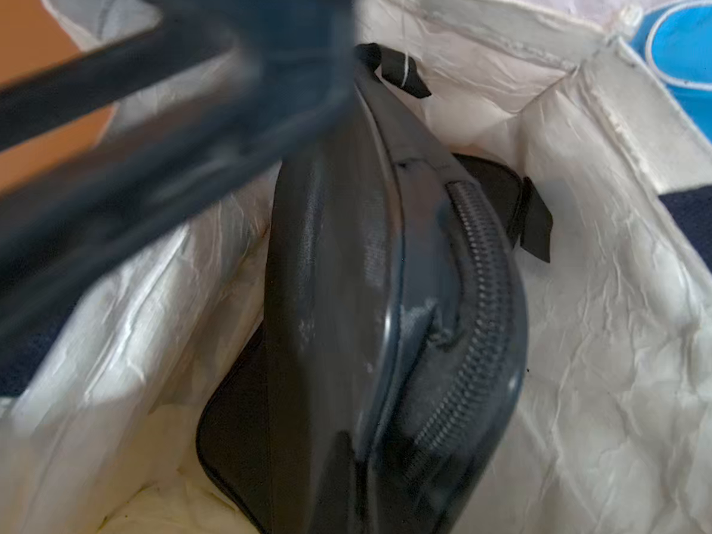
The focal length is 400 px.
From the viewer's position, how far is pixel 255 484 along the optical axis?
276 millimetres

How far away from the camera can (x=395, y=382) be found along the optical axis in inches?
3.47

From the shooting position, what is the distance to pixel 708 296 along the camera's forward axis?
0.14 metres

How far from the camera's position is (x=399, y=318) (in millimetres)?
86

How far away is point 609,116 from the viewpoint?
0.455 feet

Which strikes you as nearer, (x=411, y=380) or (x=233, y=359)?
(x=411, y=380)

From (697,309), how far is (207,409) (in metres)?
0.30

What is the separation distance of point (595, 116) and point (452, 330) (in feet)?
0.36

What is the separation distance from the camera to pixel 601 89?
0.441 ft

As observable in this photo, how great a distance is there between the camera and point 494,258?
0.303ft

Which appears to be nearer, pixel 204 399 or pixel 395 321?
pixel 395 321

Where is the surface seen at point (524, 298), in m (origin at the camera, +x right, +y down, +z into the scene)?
(0.038, 0.006, 0.091)

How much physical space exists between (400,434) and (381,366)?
0.046 ft

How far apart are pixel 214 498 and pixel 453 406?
248mm

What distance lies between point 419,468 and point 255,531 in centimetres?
21.7

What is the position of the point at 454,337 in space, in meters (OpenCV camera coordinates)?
(0.022, 0.014, 0.089)

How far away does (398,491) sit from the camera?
0.08 metres

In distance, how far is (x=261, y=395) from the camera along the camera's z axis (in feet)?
1.01

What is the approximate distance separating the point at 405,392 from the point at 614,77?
0.12m

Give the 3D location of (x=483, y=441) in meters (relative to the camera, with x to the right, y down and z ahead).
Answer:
(0.027, 0.034, 0.088)
